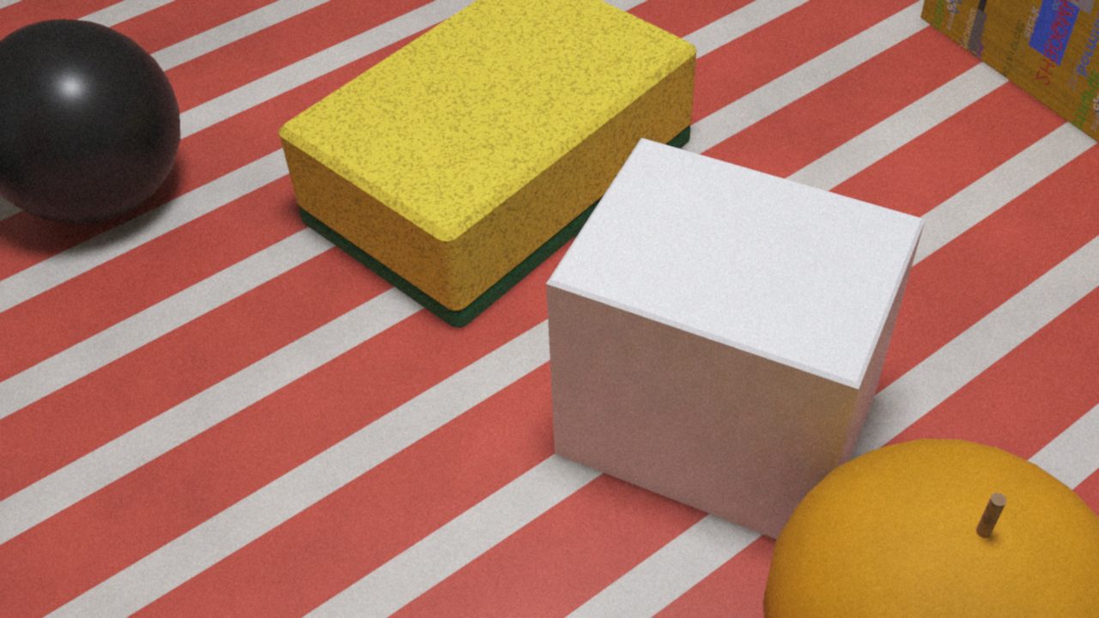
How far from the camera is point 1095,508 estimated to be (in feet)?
0.896

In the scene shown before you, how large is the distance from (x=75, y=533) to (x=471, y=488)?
93 mm

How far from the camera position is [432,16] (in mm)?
410

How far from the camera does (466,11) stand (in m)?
0.349

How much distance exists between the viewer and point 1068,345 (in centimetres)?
30.5

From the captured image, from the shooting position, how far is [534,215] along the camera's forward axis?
313 mm

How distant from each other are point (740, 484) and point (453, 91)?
0.136 metres

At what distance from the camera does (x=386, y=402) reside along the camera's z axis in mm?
300

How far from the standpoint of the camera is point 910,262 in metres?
0.249

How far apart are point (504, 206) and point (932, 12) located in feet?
0.598

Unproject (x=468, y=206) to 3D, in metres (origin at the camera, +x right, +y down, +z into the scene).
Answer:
(-0.020, -0.026, 0.294)

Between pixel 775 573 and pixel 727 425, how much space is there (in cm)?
3.7

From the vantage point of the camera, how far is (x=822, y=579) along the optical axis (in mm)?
207

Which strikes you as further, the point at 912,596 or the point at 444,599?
the point at 444,599

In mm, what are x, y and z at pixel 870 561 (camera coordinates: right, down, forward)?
(55, 43, 202)

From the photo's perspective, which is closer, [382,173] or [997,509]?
[997,509]

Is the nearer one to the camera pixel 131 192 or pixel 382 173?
pixel 382 173
